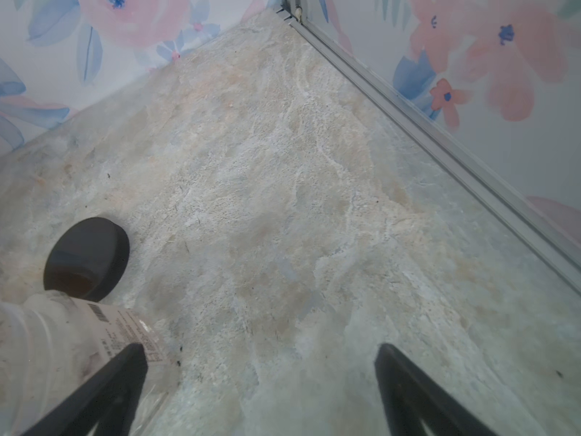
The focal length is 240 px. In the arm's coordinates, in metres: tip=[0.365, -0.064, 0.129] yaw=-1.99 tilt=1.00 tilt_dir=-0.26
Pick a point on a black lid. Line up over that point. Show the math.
Black lid: pixel (87, 257)
Going straight down, the gripper lands at: (300, 362)
Error right in the image ≈ -0.224 m
Error up in the image ≈ 0.093 m
Image right, in the arm's axes = (cos(yaw), sin(yaw)) = (cos(-1.99), sin(-1.99)) = (-0.407, -0.913)
Image up, in the arm's axes = (-sin(yaw), cos(yaw)) = (0.913, -0.407)
Move = error right * image right + error up * image up = -0.224 * (-0.407, -0.913) + 0.093 * (0.913, -0.407) = (0.176, 0.167) m
Goal = tip + move = (0.365, -0.064) + (0.176, 0.167) = (0.541, 0.103) m
Distance to move = sqrt(0.176^2 + 0.167^2) = 0.243 m
Lined up to begin with (within 0.02 m)? 0.243 >= 0.02, so no
